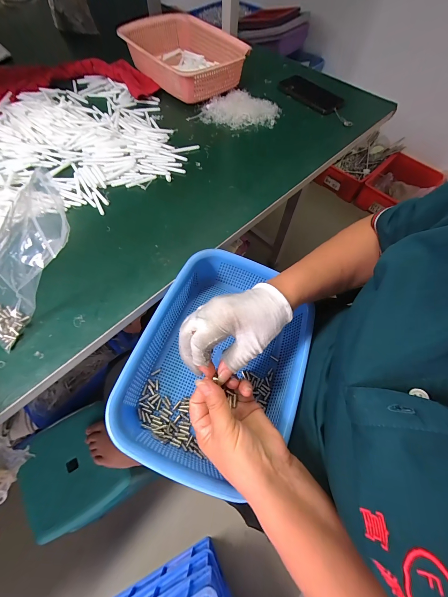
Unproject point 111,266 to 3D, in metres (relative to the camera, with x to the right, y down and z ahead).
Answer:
(-0.173, -0.049, 0.382)

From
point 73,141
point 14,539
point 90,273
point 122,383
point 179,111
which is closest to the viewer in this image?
point 122,383

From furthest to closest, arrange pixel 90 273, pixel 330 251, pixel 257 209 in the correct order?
pixel 257 209, pixel 90 273, pixel 330 251

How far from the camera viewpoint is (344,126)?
54.6 centimetres

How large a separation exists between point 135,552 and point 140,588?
0.176m

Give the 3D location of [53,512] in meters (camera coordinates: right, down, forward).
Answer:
(-0.386, 0.484, 0.585)

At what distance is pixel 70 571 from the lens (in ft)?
2.659

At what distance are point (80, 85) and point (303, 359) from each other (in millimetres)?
814

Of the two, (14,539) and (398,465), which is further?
(14,539)

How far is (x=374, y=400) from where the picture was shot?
0.561ft

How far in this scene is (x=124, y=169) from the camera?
45.9 centimetres

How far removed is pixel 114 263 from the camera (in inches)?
15.18

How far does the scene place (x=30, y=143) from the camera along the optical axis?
0.484 m

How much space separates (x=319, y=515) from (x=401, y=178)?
168.1 centimetres

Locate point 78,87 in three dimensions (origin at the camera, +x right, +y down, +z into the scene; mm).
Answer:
(-360, -524, 601)

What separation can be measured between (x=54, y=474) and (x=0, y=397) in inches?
18.07

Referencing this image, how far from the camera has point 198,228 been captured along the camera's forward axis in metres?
0.418

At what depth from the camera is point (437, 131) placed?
1238 mm

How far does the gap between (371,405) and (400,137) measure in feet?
5.683

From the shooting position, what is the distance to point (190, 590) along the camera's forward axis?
1.899ft

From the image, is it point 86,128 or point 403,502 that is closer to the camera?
point 403,502

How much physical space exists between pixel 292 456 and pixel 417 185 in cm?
168.7

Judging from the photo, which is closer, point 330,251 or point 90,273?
point 330,251
